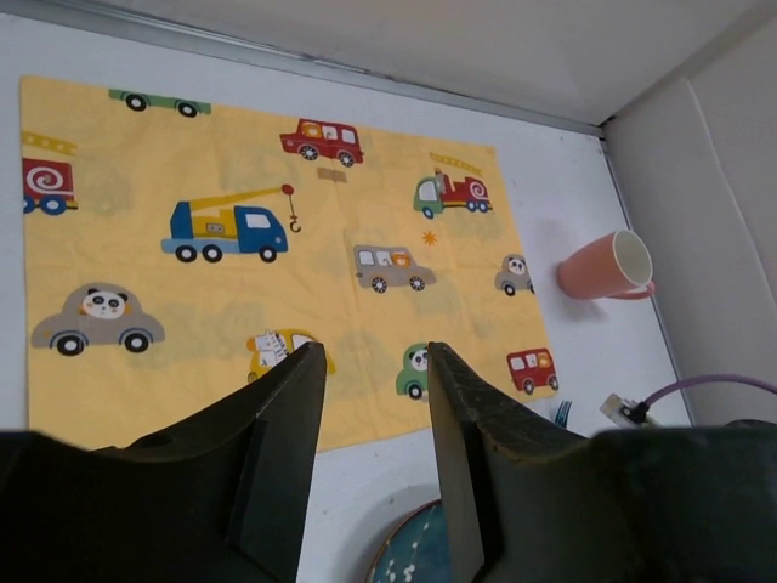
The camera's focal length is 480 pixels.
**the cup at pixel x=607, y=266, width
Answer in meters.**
Around 0.086m

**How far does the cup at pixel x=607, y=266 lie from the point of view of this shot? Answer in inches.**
Around 24.3in

